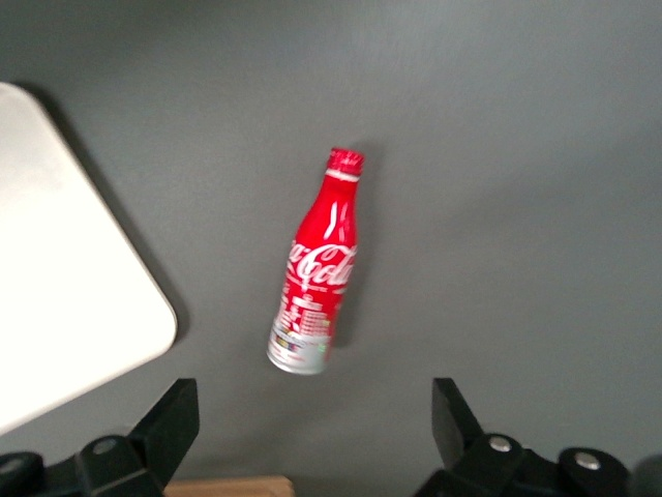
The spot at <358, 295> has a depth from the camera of 0.36m.
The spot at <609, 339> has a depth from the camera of 0.36m.
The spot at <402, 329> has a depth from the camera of 0.37m.
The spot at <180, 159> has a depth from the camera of 0.34m.
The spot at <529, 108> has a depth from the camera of 0.32m.
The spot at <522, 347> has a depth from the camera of 0.37m.
